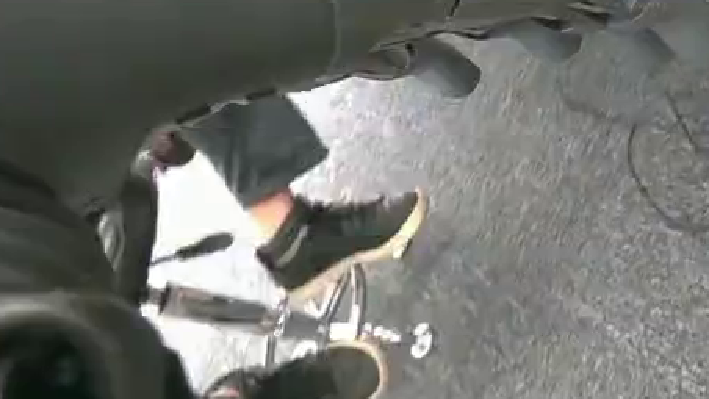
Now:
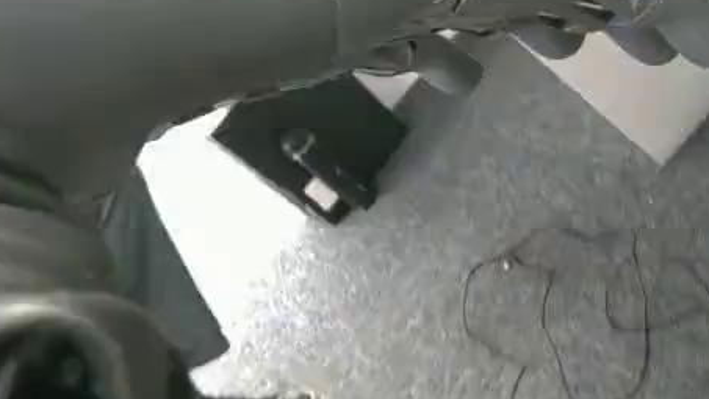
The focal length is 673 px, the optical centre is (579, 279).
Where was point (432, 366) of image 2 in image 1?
[533, 146]
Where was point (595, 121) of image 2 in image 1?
out of view
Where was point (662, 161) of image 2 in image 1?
out of view
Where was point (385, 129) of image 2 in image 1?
out of view
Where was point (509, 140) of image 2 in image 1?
out of view
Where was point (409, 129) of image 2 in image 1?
out of view
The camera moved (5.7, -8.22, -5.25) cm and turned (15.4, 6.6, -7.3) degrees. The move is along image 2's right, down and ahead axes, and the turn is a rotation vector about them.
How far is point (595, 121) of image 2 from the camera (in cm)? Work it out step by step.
In image 1: out of view, so can't triangulate
Estimated depth ≈ 123.5 cm
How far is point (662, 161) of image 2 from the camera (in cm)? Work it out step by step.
In image 1: out of view, so can't triangulate
Estimated depth ≈ 106.4 cm
